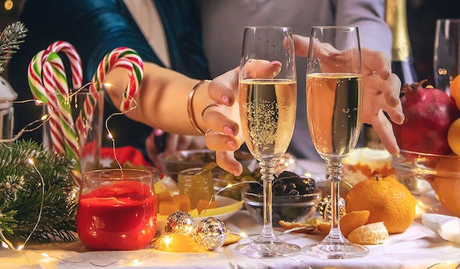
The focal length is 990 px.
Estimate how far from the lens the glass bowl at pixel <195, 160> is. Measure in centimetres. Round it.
122 cm
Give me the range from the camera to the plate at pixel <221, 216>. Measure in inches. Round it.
39 in
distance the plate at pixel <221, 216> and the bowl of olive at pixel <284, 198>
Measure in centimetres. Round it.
7 cm
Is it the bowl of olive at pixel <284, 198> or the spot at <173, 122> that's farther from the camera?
the spot at <173, 122>
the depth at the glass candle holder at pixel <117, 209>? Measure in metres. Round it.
0.93 m
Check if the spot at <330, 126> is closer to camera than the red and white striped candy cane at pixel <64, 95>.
yep
